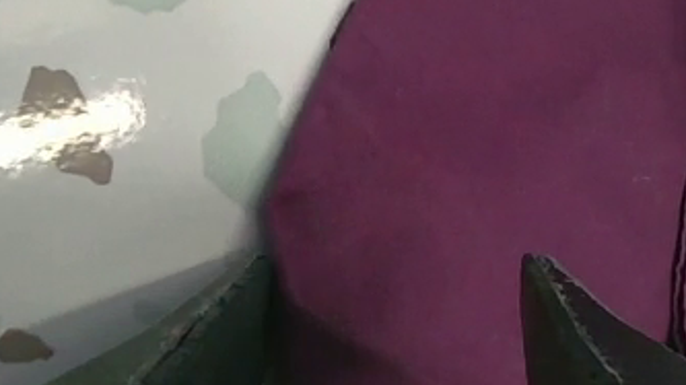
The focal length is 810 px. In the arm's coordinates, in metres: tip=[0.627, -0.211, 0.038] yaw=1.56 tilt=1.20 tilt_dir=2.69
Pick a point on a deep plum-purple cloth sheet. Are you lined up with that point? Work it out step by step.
Deep plum-purple cloth sheet: pixel (542, 81)
Going straight down, the gripper lands at: (330, 266)
Error right in the image ≈ 0.077 m
Error up in the image ≈ 0.052 m
Image right, in the arm's axes = (cos(yaw), sin(yaw)) = (cos(1.56), sin(1.56)) = (0.011, 1.000)
Image up, in the arm's axes = (-sin(yaw), cos(yaw)) = (-1.000, 0.011)
Move = error right × image right + error up × image up = 0.077 × (0.011, 1.000) + 0.052 × (-1.000, 0.011) = (-0.051, 0.078) m
Target = tip + move = (0.627, -0.211) + (-0.051, 0.078) = (0.576, -0.133) m
Distance to move = √((-0.051)² + 0.078²) = 0.093 m
Lined up (within 0.02 m)? 0.093 ≥ 0.02, so no
